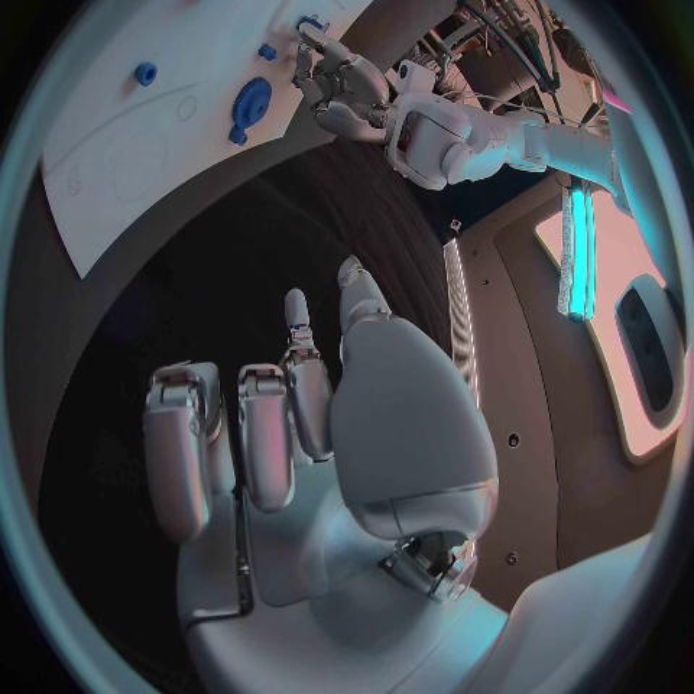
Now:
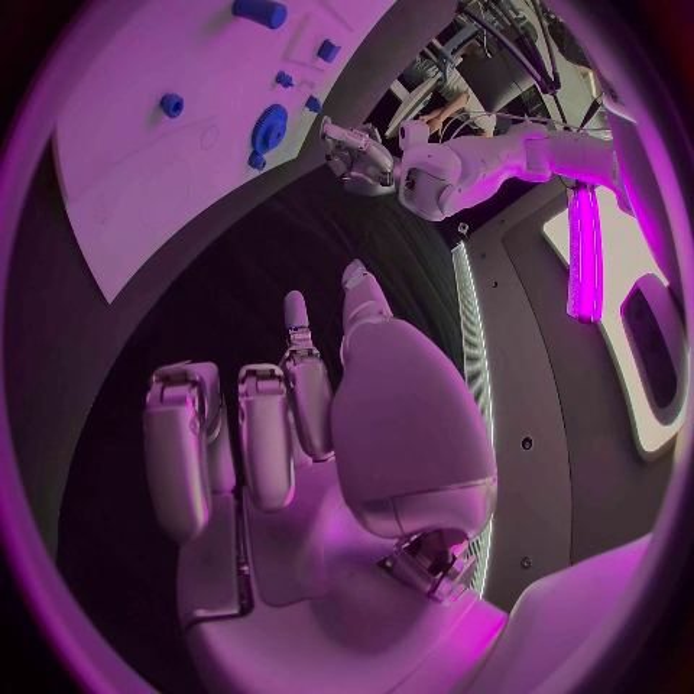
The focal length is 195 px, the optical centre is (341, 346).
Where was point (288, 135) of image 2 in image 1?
[272, 111]
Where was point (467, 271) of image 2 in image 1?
[458, 267]
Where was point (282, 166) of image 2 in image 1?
[267, 145]
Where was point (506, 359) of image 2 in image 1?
[495, 356]
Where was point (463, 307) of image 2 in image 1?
[453, 303]
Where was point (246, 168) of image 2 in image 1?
[227, 143]
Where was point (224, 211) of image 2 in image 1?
[205, 188]
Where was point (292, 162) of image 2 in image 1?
[279, 141]
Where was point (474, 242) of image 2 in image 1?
[466, 239]
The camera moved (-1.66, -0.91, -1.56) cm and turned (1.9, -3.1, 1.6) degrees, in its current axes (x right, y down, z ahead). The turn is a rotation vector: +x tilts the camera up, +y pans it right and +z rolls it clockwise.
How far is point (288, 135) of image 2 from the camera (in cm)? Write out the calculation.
Same point in image 1: (272, 111)
Lens distortion: too large to triangulate
Depth ≈ 24.7 cm
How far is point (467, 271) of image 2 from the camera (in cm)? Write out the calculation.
Same point in image 1: (458, 267)
Lens distortion: too large to triangulate
Depth ≈ 220.1 cm
